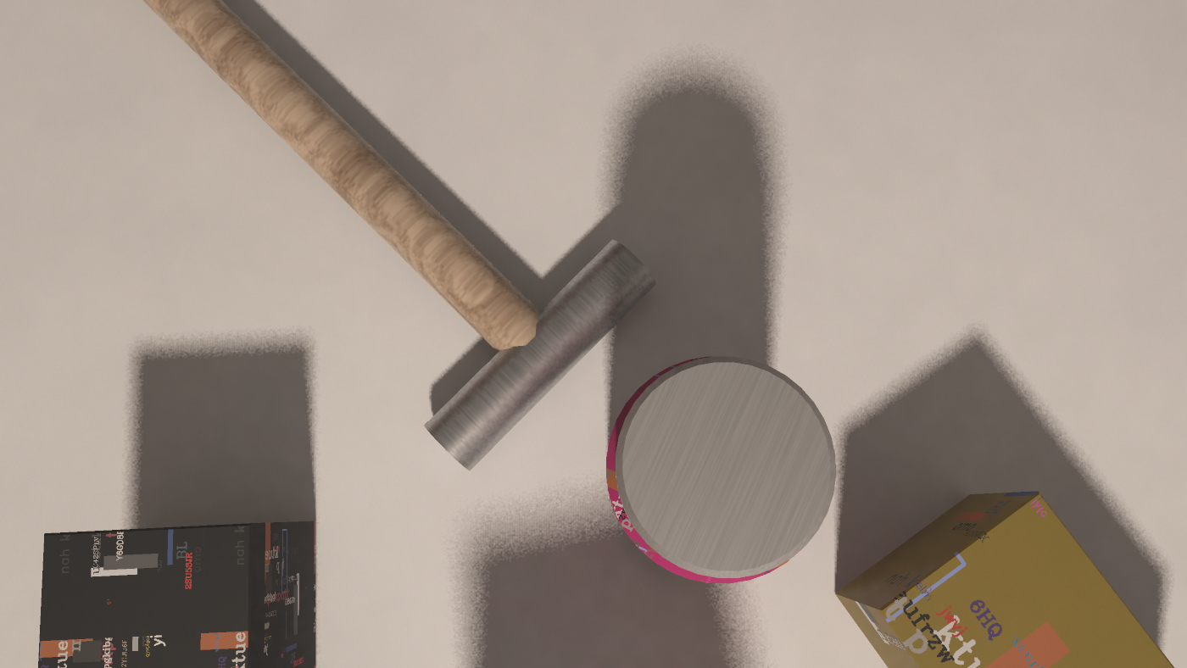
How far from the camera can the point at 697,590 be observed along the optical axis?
0.41 metres

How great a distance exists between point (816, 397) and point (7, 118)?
0.38 meters

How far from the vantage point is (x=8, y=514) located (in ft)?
1.39

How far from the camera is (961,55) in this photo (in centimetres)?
45.3

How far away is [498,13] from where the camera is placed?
46.0 cm

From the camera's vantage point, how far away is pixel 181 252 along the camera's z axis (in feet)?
1.45

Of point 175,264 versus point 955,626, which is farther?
point 175,264

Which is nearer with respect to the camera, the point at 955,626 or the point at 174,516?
the point at 955,626

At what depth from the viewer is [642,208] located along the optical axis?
0.44m

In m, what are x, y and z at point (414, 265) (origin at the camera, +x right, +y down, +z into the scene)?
(-0.075, -0.029, 0.422)

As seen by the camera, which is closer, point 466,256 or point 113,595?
point 113,595

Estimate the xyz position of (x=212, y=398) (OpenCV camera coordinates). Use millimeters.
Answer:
(-164, 28, 431)

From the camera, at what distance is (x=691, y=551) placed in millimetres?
279

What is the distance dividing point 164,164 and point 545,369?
0.20 metres

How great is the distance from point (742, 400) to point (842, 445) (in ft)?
0.50

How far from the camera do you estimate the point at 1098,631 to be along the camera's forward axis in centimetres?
34.2

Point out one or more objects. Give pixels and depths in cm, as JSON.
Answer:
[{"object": "jar", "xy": [721, 469], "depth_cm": 28.3}]

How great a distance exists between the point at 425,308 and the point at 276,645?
15.0 cm
